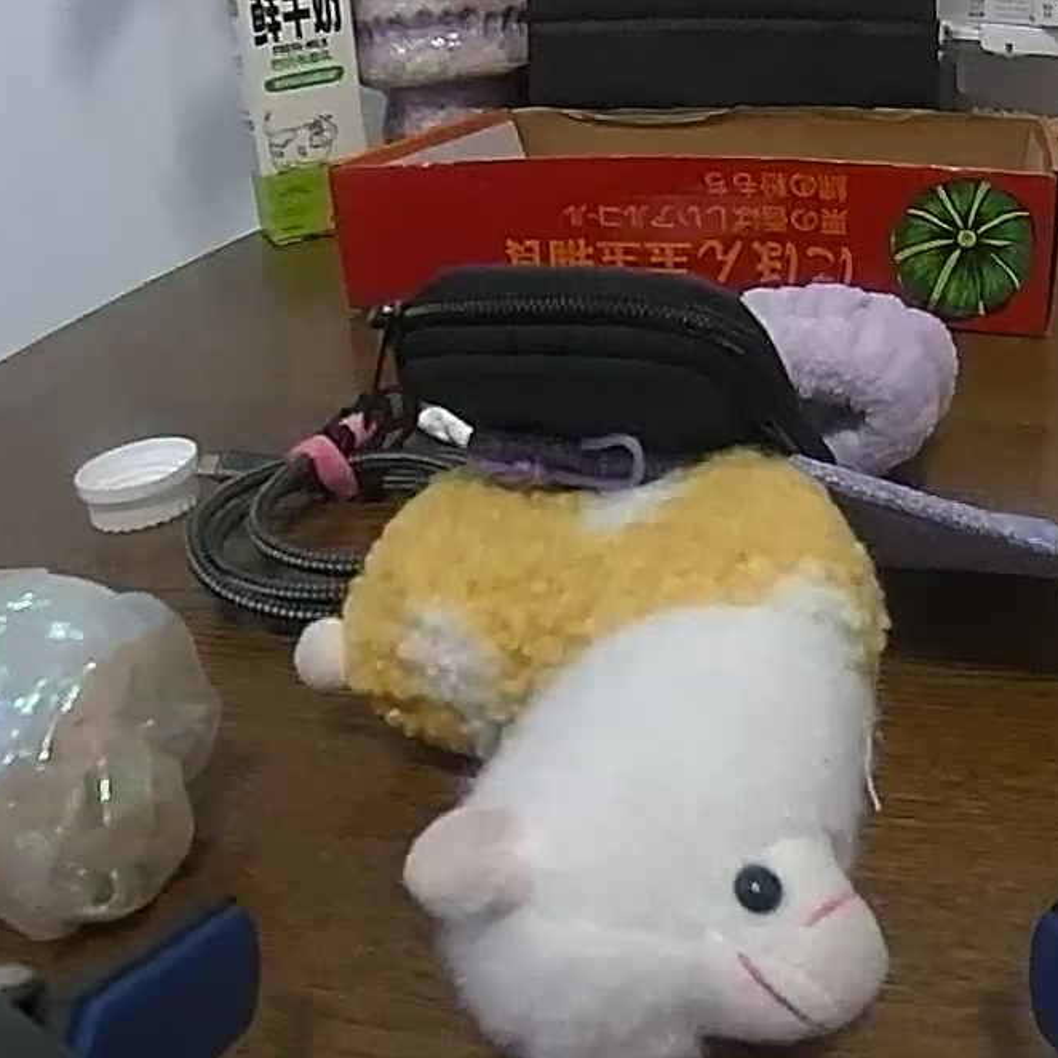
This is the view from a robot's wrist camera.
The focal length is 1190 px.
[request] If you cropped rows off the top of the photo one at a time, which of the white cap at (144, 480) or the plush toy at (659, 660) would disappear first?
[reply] the white cap
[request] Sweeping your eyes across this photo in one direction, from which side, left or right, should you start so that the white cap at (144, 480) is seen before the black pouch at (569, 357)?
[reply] left
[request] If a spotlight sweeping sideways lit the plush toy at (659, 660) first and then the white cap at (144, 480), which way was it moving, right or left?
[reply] left
